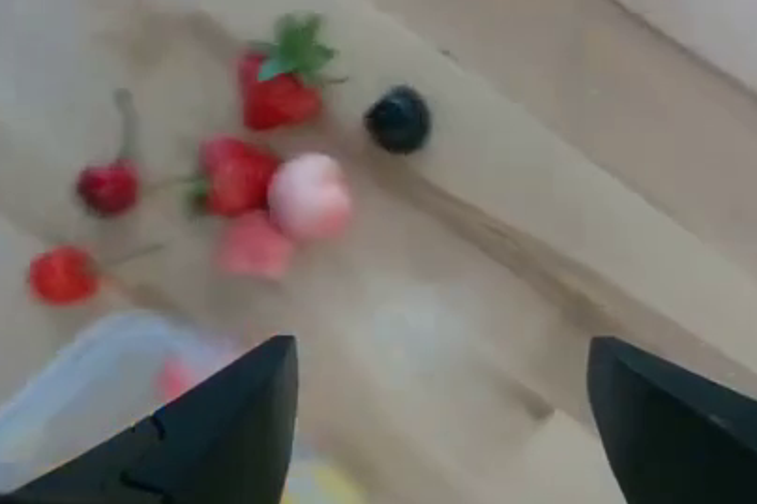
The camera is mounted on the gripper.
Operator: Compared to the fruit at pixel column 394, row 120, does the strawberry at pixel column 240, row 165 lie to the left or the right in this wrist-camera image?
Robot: Left.
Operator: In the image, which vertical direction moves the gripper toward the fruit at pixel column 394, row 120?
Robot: Up.
